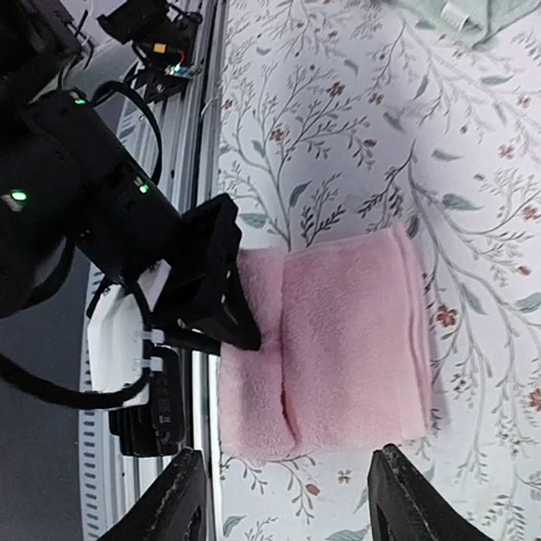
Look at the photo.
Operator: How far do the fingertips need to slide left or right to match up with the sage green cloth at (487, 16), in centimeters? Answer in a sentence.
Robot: Centering the tool tip on the sage green cloth at (487, 16) calls for a sideways translation of 21.6 cm to the right.
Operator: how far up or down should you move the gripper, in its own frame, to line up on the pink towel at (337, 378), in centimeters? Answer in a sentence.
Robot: The TCP, moving up or down in the gripper's own frame to center on the pink towel at (337, 378), needs to go 9.0 cm down.
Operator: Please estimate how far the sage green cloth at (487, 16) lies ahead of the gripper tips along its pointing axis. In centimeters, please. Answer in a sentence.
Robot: The remaining forward travel before the fingers are even with the sage green cloth at (487, 16) is 32.5 cm.
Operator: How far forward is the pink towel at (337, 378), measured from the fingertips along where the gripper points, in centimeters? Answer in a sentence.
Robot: Depth-wise, along the approach, the pink towel at (337, 378) lies in front of the fingers by 13.6 cm.
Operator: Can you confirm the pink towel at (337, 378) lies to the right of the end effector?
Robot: yes
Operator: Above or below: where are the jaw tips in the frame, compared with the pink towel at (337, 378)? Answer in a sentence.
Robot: In the frame, the jaw tips are below the pink towel at (337, 378).
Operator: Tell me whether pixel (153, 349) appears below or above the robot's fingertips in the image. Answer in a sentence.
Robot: In the image, pixel (153, 349) is above the robot's fingertips.
